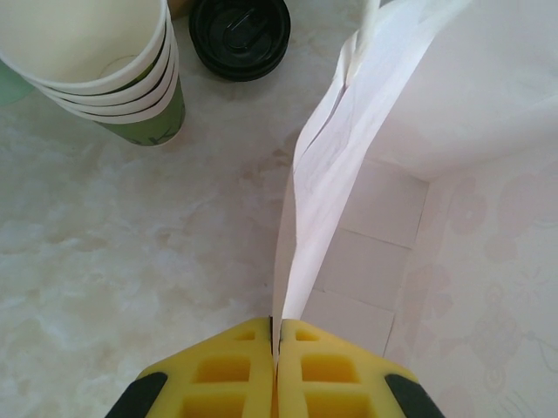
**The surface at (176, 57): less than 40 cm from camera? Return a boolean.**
true

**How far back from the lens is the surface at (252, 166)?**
Its depth is about 32.7 cm.

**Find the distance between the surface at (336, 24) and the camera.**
Estimated at 34.9 cm.

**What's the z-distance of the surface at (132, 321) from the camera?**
The depth is 30.4 cm.

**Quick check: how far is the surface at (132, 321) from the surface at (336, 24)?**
Roughly 35.0 cm.

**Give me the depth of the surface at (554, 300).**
The depth is 16.2 cm.

